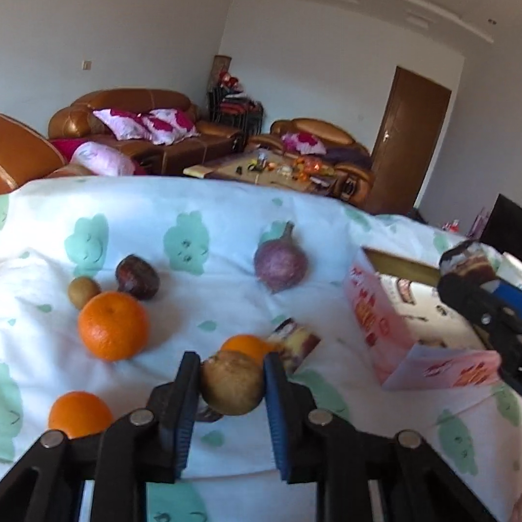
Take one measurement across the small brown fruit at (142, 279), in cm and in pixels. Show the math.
Physical span ≈ 3.7 cm
Opposite edges: (116, 268), (159, 287)
Span in the image = √((159 - 116)² + (287 - 268)²) = 47 px
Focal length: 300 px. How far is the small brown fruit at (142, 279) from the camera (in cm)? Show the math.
Depth = focal length × physical span / span in the image = 300 × 3.7 / 47 = 23.6 cm
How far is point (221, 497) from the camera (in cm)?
12.5
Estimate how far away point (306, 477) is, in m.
0.066
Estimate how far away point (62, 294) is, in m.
0.216
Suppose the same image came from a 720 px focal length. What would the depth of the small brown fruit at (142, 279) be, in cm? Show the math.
Depth = focal length × physical span / span in the image = 720 × 3.7 / 47 = 56.7 cm
